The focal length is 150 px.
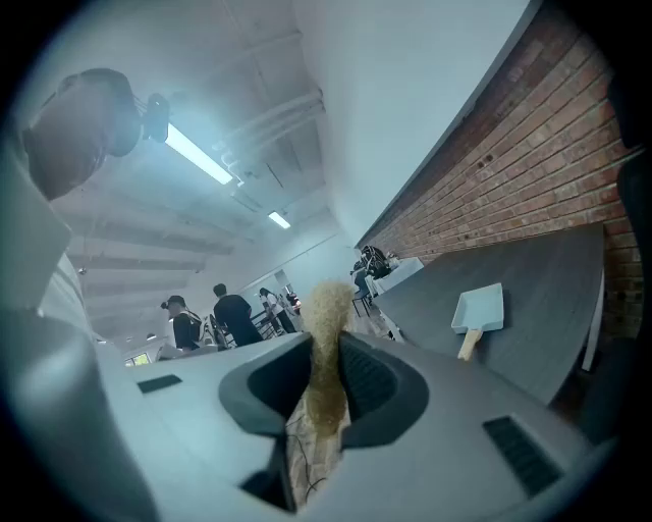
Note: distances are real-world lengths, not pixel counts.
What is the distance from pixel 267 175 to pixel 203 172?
103.2 centimetres

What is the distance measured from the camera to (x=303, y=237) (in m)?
5.059

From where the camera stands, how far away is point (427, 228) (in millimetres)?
1288

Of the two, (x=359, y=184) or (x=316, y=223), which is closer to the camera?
(x=359, y=184)

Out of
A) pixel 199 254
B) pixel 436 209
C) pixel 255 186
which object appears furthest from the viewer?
pixel 199 254

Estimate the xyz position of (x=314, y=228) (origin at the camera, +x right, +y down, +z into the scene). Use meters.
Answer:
(-0.335, -0.963, 5.089)

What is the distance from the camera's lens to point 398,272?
1.680 meters

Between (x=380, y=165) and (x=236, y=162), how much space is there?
171.6 centimetres

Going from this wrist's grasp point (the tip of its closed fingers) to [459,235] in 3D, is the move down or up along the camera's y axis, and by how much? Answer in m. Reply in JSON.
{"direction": "up", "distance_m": 0.221}

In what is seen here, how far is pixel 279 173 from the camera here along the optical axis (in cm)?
266.7

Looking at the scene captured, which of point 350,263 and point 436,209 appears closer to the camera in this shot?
point 436,209

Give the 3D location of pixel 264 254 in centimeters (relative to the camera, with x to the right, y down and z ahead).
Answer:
(-202.0, -11.0, 500.1)

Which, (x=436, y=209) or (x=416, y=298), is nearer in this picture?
(x=416, y=298)

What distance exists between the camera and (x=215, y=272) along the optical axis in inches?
171.41

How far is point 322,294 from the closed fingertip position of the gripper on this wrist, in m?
0.027

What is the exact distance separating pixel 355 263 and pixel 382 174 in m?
3.632

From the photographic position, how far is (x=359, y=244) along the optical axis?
4156 millimetres

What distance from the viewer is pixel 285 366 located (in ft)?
0.245

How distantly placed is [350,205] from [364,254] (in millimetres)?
1165

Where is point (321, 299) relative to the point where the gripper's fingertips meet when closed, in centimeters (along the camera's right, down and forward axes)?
(0.5, -2.3, 0.3)

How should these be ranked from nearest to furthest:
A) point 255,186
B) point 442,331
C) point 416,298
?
1. point 442,331
2. point 416,298
3. point 255,186

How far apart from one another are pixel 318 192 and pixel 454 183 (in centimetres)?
361.0

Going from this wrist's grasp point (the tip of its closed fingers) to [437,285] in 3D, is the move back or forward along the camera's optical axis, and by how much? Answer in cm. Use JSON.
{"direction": "forward", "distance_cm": 63.2}

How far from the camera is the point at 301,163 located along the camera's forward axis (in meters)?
2.655

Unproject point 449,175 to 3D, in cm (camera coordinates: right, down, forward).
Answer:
(80.4, -52.4, 75.7)

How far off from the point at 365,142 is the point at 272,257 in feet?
14.555

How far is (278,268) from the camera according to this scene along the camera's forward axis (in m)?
4.896
